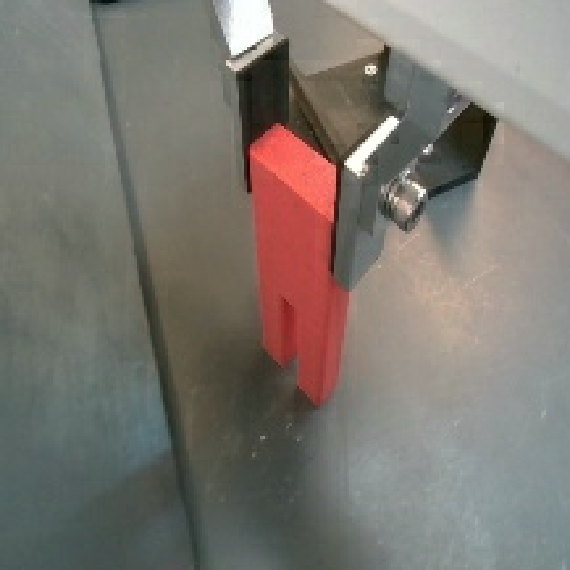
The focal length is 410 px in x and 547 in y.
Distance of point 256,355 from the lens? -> 21.8cm
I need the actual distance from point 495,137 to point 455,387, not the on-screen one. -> 16.1cm
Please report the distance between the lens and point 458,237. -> 25.2cm
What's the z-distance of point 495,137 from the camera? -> 29.4cm
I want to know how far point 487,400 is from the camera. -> 20.4cm
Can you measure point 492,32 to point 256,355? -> 17.2cm
